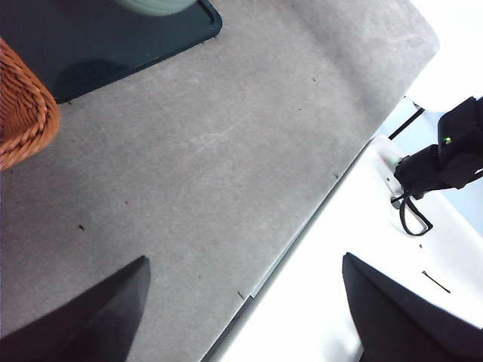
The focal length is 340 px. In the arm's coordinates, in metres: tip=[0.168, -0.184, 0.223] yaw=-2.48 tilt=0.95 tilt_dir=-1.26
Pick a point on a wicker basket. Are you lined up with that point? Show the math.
Wicker basket: pixel (29, 111)
Spot straight below the gripper: (143, 328)
Error right in the picture ~ -0.116 m
Error up in the picture ~ 0.140 m
Picture right, in the arm's axes = (cos(yaw), sin(yaw)) = (cos(-2.48), sin(-2.48)) = (-0.789, -0.614)
Picture up, in the arm's axes = (-sin(yaw), cos(yaw)) = (0.614, -0.789)
Move = error right * picture right + error up * picture up = -0.116 * (-0.789, -0.614) + 0.140 * (0.614, -0.789) = (0.177, -0.039) m
Goal = tip + move = (0.168, -0.184) + (0.177, -0.039) = (0.345, -0.223) m
Distance to move = sqrt(0.177**2 + (-0.039)**2) = 0.181 m
Lined up (within 0.02 m)? 0.181 >= 0.02, so no
